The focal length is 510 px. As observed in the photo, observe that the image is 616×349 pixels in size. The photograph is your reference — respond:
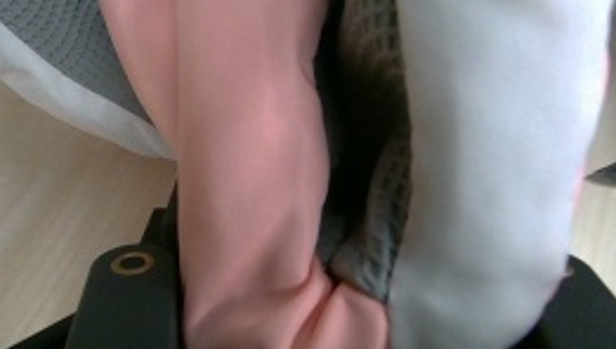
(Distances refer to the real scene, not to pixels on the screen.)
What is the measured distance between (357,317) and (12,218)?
99mm

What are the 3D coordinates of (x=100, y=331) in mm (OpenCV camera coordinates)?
(-25, 19, 61)

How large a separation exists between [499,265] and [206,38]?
44mm

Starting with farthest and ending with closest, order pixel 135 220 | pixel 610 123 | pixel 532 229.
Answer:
pixel 610 123, pixel 135 220, pixel 532 229

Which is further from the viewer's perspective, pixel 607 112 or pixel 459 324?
pixel 607 112

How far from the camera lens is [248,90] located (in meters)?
0.062

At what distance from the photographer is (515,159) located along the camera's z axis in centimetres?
5.6

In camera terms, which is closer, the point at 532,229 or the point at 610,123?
the point at 532,229

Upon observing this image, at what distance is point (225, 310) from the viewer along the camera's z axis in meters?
0.066

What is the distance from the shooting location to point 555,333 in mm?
64

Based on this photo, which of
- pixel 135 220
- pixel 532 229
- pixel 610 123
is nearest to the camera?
pixel 532 229

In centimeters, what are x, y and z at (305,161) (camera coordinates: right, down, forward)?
(0.0, -0.2, 6.4)

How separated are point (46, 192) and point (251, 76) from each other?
9.1cm

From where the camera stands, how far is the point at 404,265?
0.208 ft

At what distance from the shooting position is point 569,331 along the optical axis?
6.4cm

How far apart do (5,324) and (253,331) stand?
8.6 centimetres

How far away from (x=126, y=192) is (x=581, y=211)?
0.197 meters

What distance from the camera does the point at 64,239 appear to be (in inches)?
5.05

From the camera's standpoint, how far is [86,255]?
0.427 feet

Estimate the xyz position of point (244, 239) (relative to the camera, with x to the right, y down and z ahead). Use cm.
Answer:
(-0.8, 0.8, 6.5)

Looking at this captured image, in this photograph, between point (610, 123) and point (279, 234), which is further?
point (610, 123)

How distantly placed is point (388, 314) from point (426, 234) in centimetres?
1.2

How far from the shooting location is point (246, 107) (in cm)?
6.2
